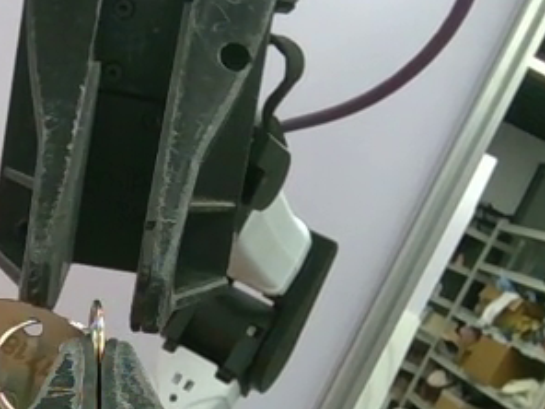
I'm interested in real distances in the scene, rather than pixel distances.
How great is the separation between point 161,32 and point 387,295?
2.258 ft

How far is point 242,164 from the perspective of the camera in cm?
23.1

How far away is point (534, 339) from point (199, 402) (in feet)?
17.608

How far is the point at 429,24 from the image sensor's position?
86.9 cm

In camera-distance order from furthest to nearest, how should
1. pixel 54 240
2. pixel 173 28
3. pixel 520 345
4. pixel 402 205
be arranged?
1. pixel 520 345
2. pixel 402 205
3. pixel 173 28
4. pixel 54 240

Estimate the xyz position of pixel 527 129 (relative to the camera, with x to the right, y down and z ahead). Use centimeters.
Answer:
(180.7, -52.9, 637.1)

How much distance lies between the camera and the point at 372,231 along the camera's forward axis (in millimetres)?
881

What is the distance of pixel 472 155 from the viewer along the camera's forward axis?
2.925 feet

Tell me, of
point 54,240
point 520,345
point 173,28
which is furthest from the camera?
point 520,345

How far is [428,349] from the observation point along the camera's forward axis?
6.259 meters

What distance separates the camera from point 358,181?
872mm

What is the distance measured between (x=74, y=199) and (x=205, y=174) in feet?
0.158

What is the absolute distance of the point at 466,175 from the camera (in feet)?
2.924

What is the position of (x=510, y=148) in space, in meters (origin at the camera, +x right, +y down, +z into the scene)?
(1.680, -0.393, 6.308)

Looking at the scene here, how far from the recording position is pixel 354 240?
2.886 feet

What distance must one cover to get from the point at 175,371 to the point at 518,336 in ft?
17.810

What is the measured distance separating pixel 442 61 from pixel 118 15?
0.696m

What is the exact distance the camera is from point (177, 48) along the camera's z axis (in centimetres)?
20.6

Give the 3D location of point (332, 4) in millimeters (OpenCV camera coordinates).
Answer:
(54, -199, 841)

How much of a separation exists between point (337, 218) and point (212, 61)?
0.675 meters

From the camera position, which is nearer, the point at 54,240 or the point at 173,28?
the point at 54,240

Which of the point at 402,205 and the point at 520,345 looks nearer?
the point at 402,205

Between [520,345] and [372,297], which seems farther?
[520,345]
